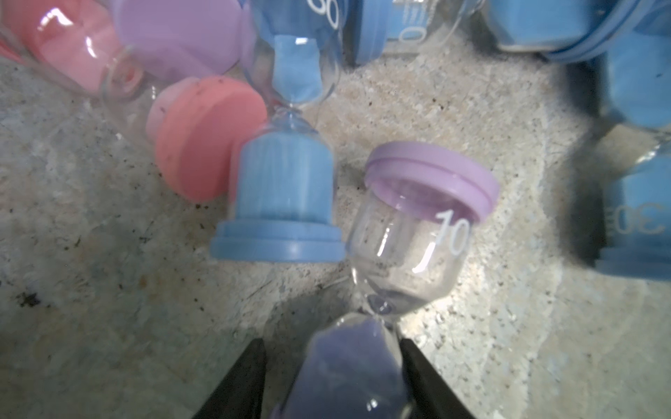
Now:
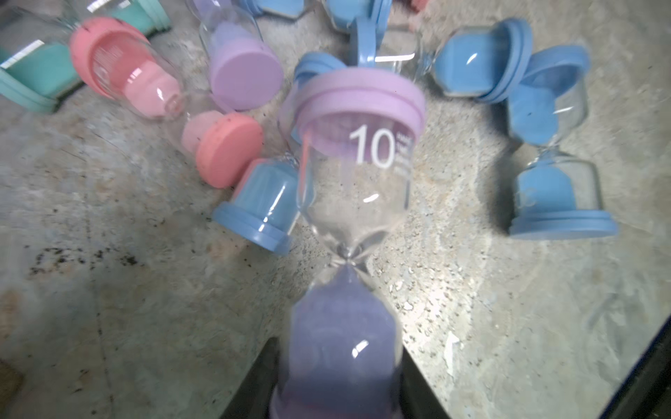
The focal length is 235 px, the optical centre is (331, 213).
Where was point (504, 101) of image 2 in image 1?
[596, 58]
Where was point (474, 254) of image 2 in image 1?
[535, 294]
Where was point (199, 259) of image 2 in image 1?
[129, 299]
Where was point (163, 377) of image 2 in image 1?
out of view
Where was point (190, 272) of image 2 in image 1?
[116, 318]
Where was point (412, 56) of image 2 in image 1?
out of view
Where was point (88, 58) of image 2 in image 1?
out of view
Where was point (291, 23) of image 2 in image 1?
out of view
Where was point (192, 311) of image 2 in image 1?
[118, 374]
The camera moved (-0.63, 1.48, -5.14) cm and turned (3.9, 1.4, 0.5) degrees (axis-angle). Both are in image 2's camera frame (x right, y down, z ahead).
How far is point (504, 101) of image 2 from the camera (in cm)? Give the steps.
Match in image 1: (596, 58)
Lens distortion: small, but non-square pixels can throw off triangulation
Estimated depth ≈ 15.7 cm
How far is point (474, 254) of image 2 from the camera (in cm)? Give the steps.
Match in image 1: (535, 294)
Lens distortion: small
With the camera's turn undone = (535, 294) rotated by (-3.9, -1.4, -0.5) degrees = (531, 309)
Parallax in x = 531 − 474 = 57 px
Pixels from centre = 531 − 331 = 200 px
Depth = (focal length × move right − pixels from centre × move ahead) ÷ parallax = (235 × (-0.63) − 200 × (-5.14)) ÷ 57 = (-148.05 − (-1028)) ÷ 57 = 879.95 ÷ 57 = 15.4 cm
